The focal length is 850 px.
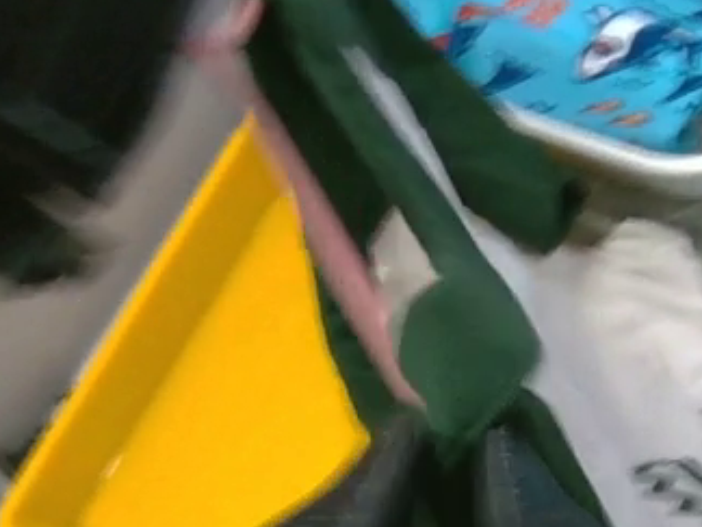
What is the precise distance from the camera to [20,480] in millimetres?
619

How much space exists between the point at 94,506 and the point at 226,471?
0.12 m

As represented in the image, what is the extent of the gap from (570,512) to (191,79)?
679 millimetres

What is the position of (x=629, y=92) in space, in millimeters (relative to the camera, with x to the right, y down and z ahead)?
(165, -101, 495)

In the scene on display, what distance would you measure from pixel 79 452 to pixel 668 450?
413 mm

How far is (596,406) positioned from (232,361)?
10.99 inches

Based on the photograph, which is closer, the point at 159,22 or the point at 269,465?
the point at 159,22

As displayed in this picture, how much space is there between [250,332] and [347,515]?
0.56m

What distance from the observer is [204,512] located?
610mm

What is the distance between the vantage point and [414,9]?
0.63m

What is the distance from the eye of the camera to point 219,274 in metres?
0.67

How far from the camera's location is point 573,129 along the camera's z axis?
0.50m

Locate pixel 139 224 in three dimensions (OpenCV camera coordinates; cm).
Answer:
(-17.2, -3.1, 74.6)

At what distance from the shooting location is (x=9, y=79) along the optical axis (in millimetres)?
150

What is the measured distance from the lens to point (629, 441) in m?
0.48

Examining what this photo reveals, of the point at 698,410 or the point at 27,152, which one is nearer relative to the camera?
the point at 27,152

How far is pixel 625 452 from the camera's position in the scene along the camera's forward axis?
47.2 cm

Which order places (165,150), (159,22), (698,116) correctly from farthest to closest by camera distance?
(165,150), (698,116), (159,22)

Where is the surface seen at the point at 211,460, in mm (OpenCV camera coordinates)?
(-99, 143, 624)

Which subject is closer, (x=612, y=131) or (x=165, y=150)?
(x=612, y=131)

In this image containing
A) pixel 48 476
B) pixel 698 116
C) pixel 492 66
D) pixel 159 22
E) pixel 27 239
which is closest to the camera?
pixel 27 239

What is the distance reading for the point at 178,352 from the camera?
0.67 meters

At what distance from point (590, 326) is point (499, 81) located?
0.17 m
